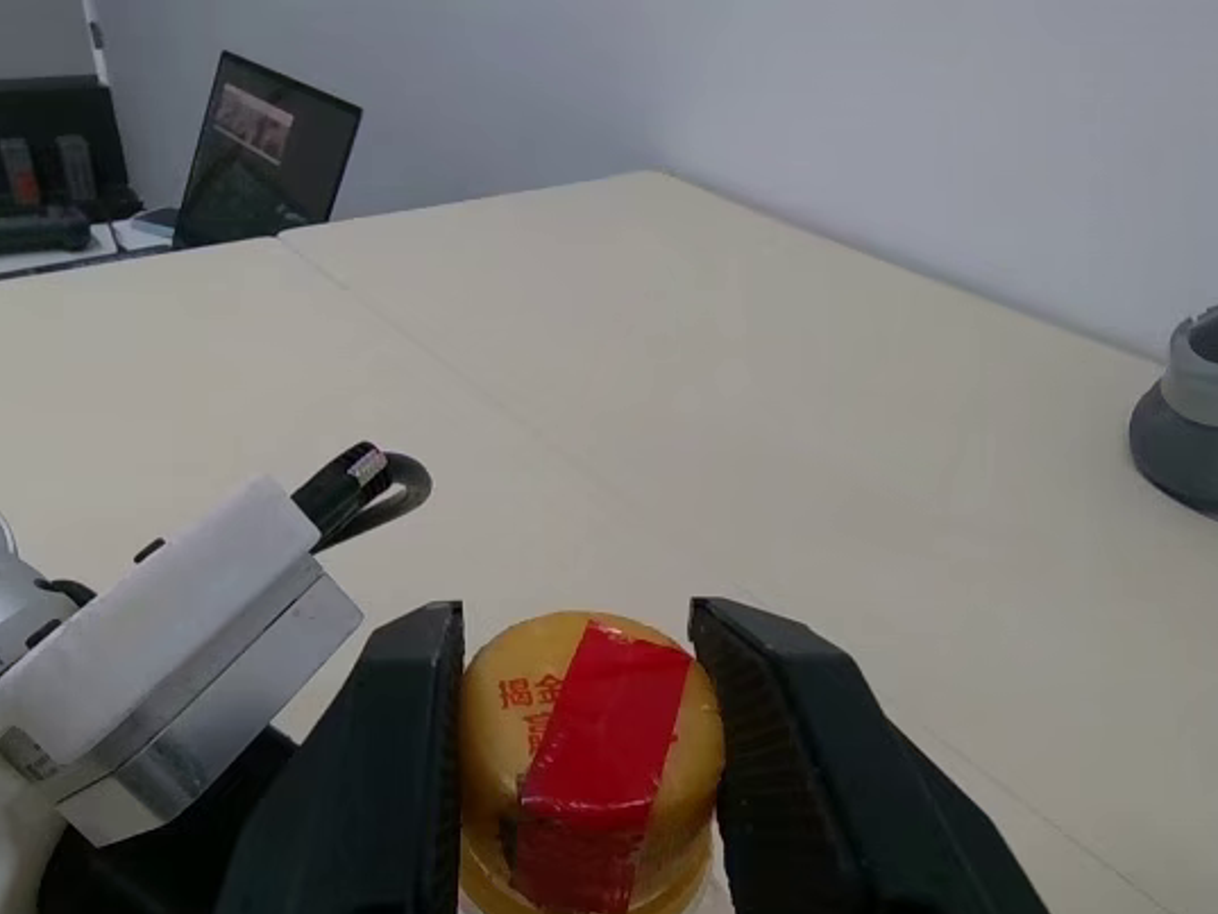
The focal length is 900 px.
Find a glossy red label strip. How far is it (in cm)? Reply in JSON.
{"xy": [586, 794], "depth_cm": 7.6}
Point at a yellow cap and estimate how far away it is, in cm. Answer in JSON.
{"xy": [516, 674], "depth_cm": 8.6}
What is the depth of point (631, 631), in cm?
9.0
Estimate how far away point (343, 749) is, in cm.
6.8
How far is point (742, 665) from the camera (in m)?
0.081
